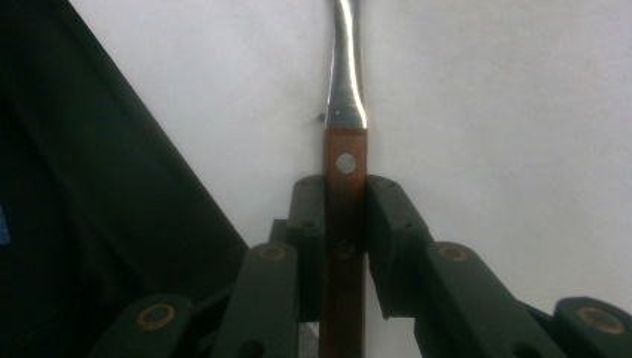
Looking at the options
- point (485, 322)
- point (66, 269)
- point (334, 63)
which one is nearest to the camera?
point (485, 322)

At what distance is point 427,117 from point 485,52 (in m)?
0.027

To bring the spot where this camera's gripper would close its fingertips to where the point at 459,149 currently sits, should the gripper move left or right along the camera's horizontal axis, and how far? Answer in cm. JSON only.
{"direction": "right", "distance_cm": 3.9}

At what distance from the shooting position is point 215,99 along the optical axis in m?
0.106

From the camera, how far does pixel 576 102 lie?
105 millimetres

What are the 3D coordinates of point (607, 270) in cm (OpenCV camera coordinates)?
(10.4, 3.2, 11.4)

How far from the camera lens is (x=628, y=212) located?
110 millimetres

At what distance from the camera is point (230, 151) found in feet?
0.357

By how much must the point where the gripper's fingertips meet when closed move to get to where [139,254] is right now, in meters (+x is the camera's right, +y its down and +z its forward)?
(-0.071, 0.018, 0.002)

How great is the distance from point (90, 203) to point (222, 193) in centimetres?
4.7

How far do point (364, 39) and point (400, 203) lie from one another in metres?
0.055

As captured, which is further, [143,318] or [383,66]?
[383,66]

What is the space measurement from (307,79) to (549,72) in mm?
78

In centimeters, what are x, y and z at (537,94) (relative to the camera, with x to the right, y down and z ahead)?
(7.2, -2.8, 10.4)

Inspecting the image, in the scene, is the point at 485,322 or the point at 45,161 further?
the point at 45,161

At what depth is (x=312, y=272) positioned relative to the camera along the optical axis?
0.071 metres

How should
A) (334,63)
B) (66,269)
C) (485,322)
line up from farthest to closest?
(66,269)
(334,63)
(485,322)

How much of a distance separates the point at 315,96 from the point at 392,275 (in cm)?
6.2

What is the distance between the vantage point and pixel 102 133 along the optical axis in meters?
0.108

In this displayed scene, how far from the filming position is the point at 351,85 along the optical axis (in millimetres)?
91

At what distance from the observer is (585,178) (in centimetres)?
10.9

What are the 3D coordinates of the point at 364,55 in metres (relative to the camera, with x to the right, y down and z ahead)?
(0.016, -0.039, 0.102)

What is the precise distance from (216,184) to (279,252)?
0.052m

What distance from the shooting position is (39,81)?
0.343ft

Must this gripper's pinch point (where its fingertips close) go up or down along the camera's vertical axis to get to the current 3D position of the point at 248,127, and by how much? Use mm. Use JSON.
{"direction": "up", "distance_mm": 26}

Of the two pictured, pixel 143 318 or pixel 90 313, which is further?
pixel 90 313

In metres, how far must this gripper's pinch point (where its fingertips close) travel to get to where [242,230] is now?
0.036
